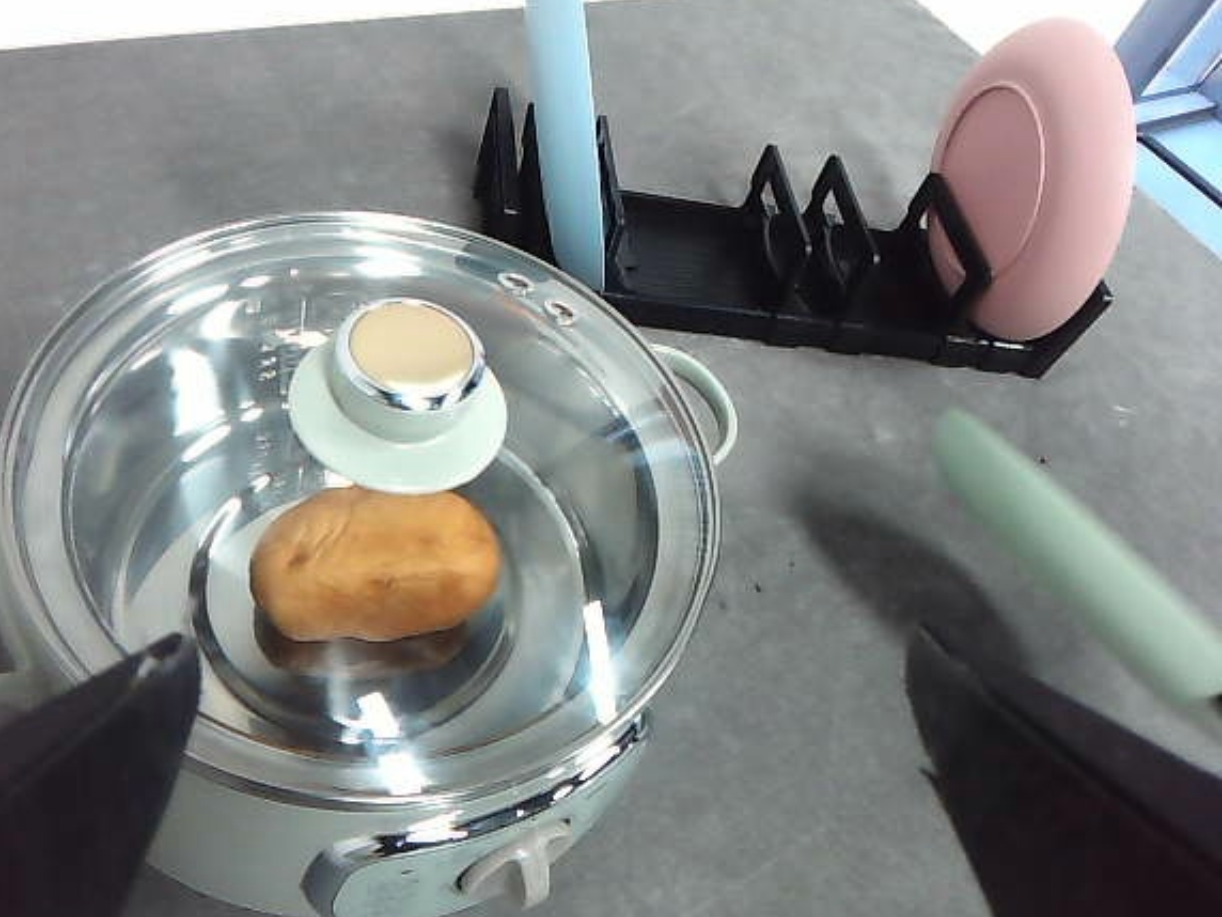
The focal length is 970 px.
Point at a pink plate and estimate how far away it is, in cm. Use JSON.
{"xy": [1035, 174], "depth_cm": 57.1}
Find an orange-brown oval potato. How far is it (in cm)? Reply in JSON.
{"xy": [372, 565], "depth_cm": 35.9}
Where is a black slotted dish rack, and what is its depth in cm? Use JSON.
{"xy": [795, 283], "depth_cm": 61.3}
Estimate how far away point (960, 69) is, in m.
0.966
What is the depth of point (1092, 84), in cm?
54.0
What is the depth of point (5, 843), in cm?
7.8
